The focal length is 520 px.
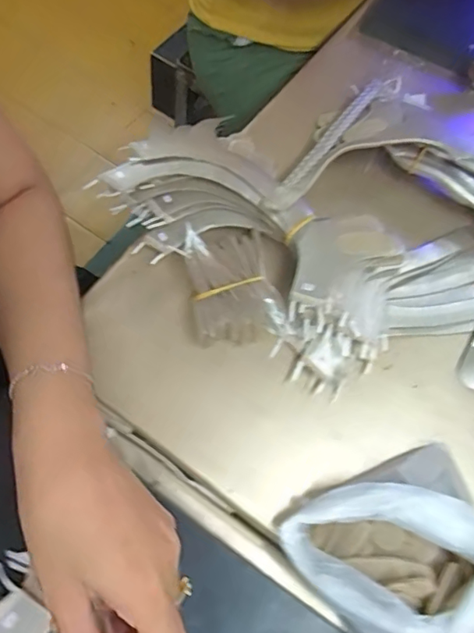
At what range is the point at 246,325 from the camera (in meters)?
0.386

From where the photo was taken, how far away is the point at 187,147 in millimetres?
449

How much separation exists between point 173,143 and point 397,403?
290mm

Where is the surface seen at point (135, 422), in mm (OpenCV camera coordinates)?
(-75, 77, 383)

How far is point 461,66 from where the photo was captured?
0.550m

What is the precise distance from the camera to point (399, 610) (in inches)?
12.15

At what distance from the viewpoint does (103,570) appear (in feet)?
0.806

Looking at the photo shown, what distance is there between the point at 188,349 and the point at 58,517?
0.573 ft

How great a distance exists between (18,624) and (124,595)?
10.7cm

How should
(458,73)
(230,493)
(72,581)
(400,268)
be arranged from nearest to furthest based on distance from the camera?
(72,581) < (230,493) < (400,268) < (458,73)

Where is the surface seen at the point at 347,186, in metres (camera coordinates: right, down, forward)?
(0.102, -0.121, 0.473)

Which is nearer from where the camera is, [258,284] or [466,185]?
[258,284]

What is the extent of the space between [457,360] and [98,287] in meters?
0.300

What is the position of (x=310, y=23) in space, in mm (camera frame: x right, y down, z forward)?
(92, -365, 625)

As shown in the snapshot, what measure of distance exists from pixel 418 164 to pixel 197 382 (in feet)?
0.928

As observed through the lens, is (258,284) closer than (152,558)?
No

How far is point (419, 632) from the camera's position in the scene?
301 millimetres

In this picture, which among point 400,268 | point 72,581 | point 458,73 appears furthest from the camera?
point 458,73

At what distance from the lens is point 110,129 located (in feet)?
4.529

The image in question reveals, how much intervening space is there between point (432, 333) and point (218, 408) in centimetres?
19.0

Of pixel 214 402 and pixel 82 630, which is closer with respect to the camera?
pixel 82 630

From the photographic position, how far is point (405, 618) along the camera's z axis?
30.6 centimetres

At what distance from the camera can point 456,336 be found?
43.4 centimetres
